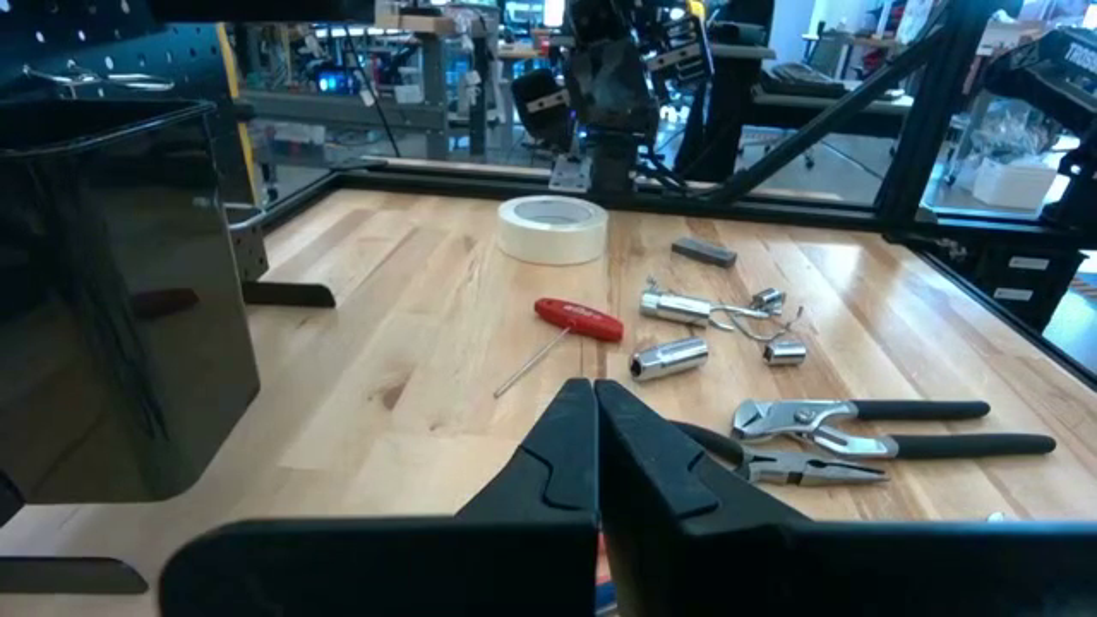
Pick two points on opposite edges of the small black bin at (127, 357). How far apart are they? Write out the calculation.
True size ~ 15.2 cm
Edge pixels: (129, 101), (129, 499)
Size in the image = 499 - 101 = 398 px
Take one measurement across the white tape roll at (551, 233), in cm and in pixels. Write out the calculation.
True size ~ 10.9 cm
Edge pixels: (499, 226), (605, 234)
Size in the image = sqrt((605 - 499)**2 + (234 - 226)**2) = 106 px
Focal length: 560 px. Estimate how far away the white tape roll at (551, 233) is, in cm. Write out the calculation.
Distance from the camera = focal length * true size / size in the image = 560 * 10.9 / 106 = 57.6 cm
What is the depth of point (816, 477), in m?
0.303
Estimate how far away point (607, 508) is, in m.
0.088
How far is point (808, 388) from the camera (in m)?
0.390
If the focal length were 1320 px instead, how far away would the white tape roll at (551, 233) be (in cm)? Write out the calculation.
Distance from the camera = focal length * true size / size in the image = 1320 * 10.9 / 106 = 135.7 cm
